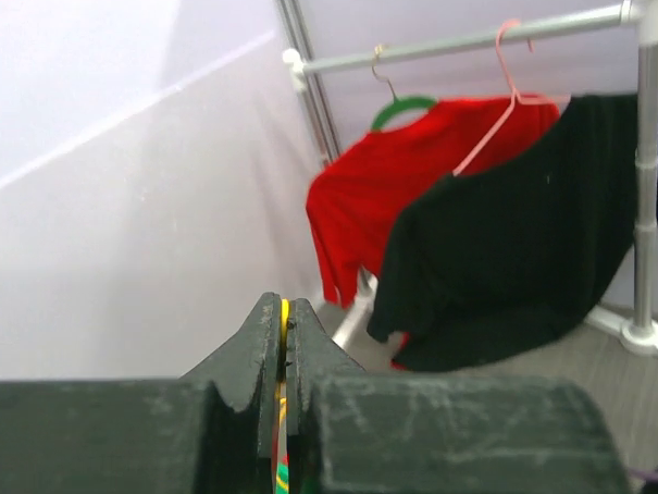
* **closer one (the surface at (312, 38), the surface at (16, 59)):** surface at (16, 59)
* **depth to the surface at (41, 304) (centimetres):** 64.2
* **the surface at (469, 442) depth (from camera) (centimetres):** 3.3
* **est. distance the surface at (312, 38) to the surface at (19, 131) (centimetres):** 57.4
